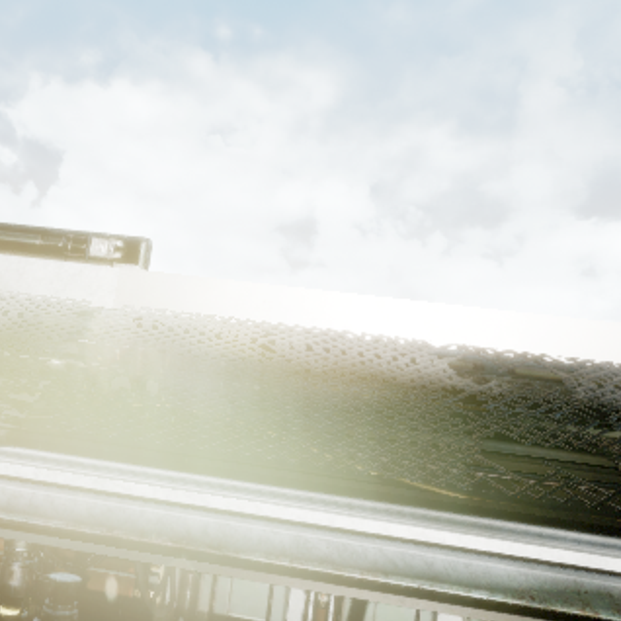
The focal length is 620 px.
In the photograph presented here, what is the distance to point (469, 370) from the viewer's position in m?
2.88

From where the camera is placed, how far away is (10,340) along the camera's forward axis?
255cm

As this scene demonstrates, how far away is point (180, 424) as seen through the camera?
2.12m

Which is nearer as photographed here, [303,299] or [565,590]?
[565,590]

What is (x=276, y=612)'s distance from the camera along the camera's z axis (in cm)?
780

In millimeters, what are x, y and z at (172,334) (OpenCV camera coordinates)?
(-613, 110, 2682)

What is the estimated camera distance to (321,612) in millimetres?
7656

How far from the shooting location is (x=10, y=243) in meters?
5.78

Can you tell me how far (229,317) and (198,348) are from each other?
0.26 metres

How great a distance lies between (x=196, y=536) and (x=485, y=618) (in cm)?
49

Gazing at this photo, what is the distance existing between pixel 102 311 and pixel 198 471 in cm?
125

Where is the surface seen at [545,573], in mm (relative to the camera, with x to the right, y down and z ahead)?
(386, 448, 1133)

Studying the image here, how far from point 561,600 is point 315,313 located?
7.08ft

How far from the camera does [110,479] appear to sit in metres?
1.44

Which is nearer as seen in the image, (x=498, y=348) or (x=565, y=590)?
(x=565, y=590)

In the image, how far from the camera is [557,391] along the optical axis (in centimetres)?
271

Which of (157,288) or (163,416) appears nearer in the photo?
(163,416)

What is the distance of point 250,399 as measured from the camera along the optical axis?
2.33m

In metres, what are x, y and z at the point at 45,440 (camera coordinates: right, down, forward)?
(-0.87, 0.43, 1.91)

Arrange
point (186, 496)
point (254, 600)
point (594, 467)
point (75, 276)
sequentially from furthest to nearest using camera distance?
point (254, 600), point (75, 276), point (594, 467), point (186, 496)

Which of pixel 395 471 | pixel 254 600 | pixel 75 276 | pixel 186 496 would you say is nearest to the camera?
pixel 186 496

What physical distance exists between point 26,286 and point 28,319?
1.71 feet

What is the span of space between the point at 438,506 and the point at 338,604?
6.69 metres
